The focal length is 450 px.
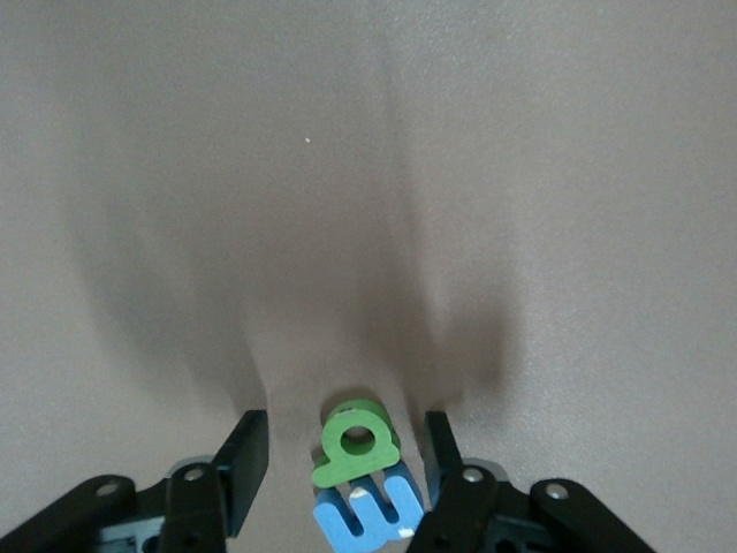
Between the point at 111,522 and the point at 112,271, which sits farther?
the point at 112,271

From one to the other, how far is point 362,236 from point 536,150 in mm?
58

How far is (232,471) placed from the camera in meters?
0.121

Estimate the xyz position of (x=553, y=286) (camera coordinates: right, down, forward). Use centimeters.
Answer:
(5.6, 0.1, 13.8)

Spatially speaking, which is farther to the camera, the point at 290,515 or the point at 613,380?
the point at 290,515

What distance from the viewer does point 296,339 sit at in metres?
0.149

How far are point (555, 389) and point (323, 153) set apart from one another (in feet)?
0.347

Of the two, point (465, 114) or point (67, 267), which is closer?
point (465, 114)

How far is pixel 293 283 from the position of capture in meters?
0.145

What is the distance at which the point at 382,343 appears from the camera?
14.7 centimetres

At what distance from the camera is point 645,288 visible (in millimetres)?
136

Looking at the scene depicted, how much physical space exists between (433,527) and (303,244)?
8.8 centimetres

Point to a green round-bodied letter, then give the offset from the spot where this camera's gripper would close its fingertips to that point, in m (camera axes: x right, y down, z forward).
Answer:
[357, 444], offset (0.005, -0.006, -0.010)

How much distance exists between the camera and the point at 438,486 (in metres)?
0.122

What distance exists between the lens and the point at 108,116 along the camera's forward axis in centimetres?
13.9

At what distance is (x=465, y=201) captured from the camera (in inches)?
5.32

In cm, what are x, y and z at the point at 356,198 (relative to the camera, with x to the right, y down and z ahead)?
(-0.5, -2.6, 13.8)

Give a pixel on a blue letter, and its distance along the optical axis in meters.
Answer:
(372, 512), 0.152 meters

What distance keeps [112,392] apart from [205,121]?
101 mm
